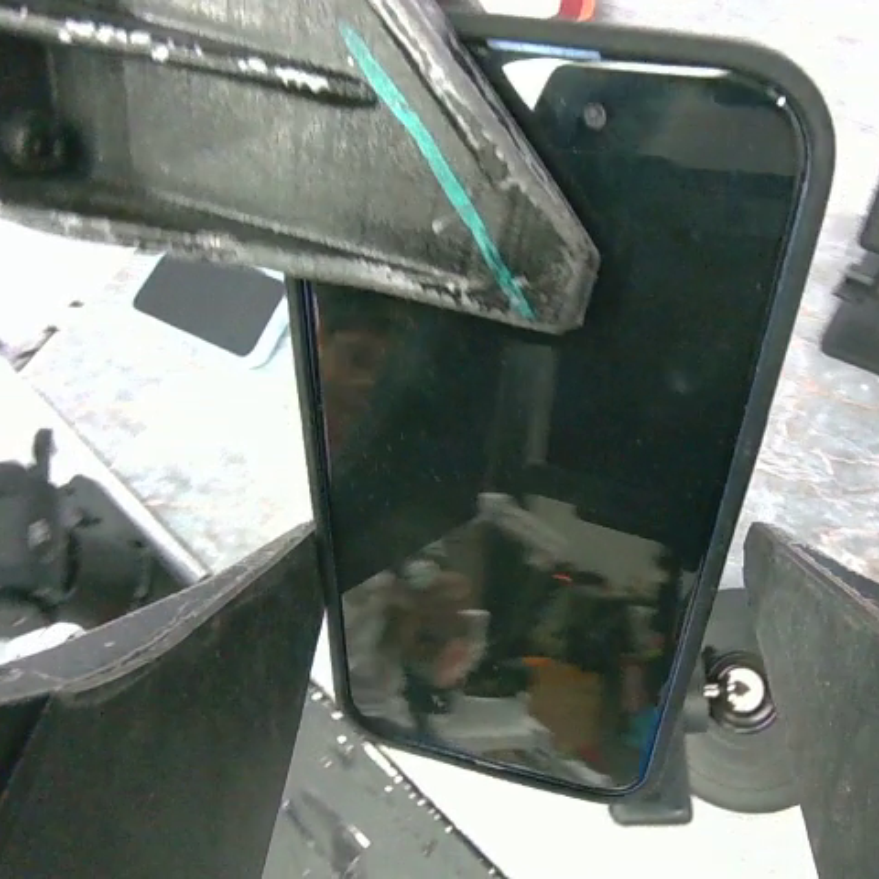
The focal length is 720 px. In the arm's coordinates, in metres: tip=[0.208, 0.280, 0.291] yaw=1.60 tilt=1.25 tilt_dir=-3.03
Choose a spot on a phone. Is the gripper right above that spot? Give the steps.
Phone: at (528, 493)
Going straight down, the gripper lands at: (538, 541)
Offset right in the picture ≈ 0.005 m
Offset up in the picture ≈ 0.002 m
Picture right, in the arm's axes = (cos(yaw), sin(yaw)) = (cos(1.60), sin(1.60)) = (-0.029, 1.000)
Picture up, in the arm's axes = (-sin(yaw), cos(yaw)) = (-1.000, -0.029)
Move = offset right × picture right + offset up × picture up = 0.005 × (-0.029, 1.000) + 0.002 × (-1.000, -0.029) = (-0.002, 0.005) m
Target = tip + move = (0.208, 0.280) + (-0.002, 0.005) = (0.206, 0.285) m
Distance to move = √((-0.002)² + 0.005²) = 0.005 m
Lined up (within 0.02 m)? 0.005 < 0.02, so yes
